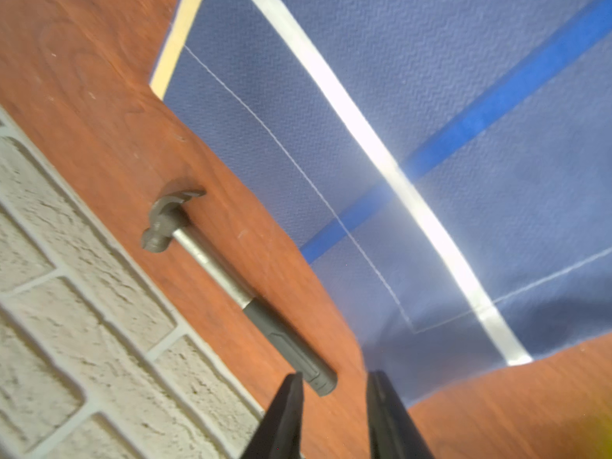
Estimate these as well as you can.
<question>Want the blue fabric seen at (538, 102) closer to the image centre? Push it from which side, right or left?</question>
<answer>right</answer>
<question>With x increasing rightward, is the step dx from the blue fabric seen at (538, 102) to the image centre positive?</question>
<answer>no</answer>
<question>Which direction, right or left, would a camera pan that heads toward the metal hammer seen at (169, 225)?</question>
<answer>left</answer>
